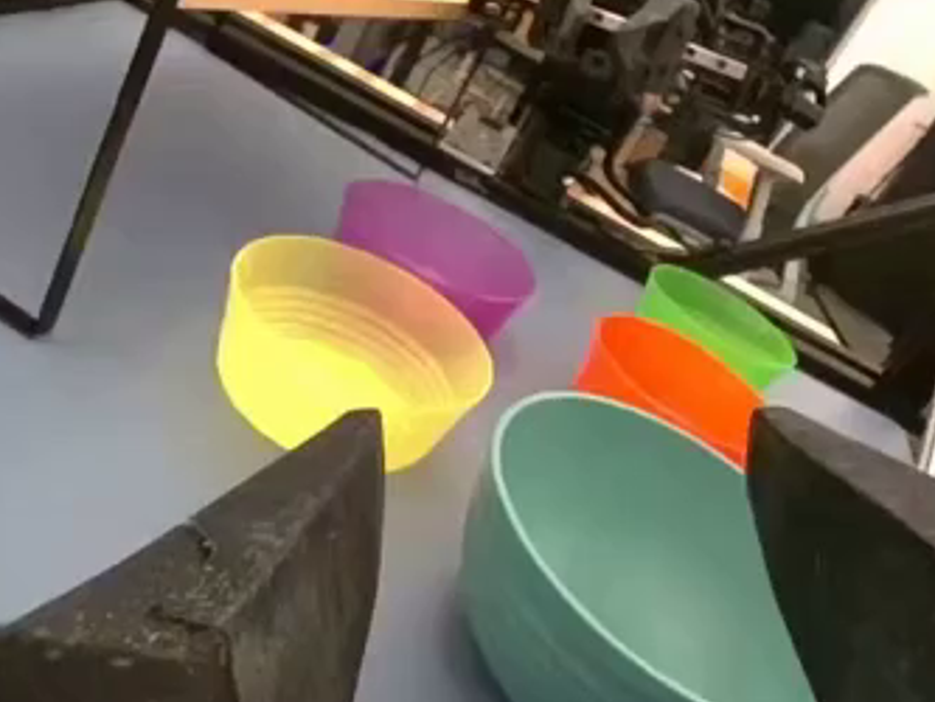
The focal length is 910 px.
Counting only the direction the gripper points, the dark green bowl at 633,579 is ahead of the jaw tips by 0.230 metres.
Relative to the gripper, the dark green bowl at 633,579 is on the right.
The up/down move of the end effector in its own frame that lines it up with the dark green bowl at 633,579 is 0.196 metres down.
